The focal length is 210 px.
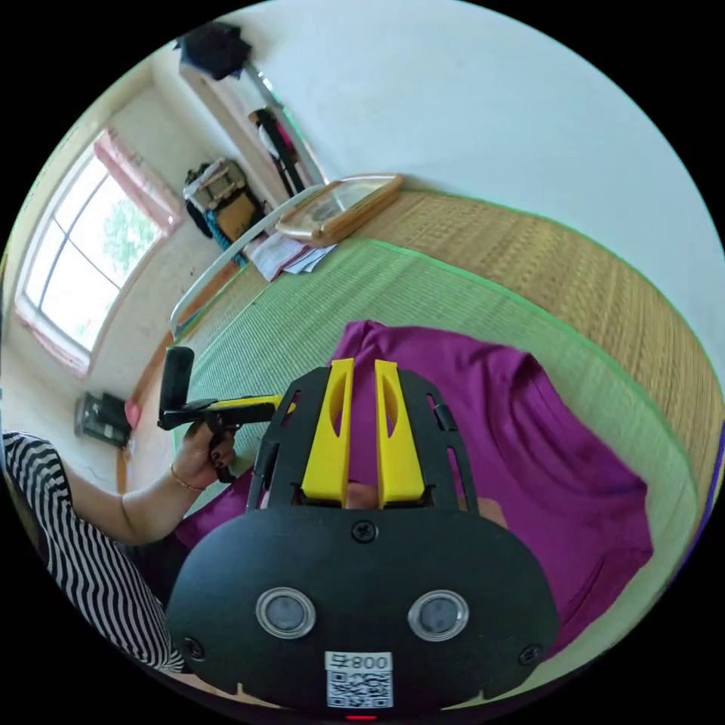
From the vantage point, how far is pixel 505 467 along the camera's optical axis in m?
0.248

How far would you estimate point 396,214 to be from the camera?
63.4 centimetres

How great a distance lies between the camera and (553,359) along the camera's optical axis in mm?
281

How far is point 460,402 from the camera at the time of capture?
31.1 centimetres

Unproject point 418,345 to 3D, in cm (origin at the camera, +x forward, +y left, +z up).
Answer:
(37.2, -9.6, 4.2)

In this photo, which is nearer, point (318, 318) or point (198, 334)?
point (318, 318)

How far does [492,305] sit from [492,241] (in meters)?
0.230

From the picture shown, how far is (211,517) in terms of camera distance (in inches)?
13.81

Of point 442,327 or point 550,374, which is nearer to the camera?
point 550,374

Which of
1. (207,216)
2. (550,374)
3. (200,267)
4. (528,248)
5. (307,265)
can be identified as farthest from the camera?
(200,267)

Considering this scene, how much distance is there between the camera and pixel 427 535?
44mm

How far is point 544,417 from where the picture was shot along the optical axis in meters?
0.246

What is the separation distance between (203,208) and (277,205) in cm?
100.1

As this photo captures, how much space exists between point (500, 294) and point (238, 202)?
3153 mm

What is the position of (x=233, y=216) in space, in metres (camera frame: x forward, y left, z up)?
(2.012, 1.696, 1.963)

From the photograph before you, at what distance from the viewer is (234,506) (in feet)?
1.160

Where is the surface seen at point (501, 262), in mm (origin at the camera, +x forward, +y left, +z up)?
(399, -317, 247)

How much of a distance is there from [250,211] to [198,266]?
152.4 centimetres

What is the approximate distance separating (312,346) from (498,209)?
28.02 inches

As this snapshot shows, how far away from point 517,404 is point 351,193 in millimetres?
1029

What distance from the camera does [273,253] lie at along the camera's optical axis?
2.629 feet

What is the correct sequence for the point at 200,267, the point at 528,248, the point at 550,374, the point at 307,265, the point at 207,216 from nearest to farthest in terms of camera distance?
the point at 550,374, the point at 528,248, the point at 307,265, the point at 207,216, the point at 200,267

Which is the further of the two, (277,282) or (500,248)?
(277,282)
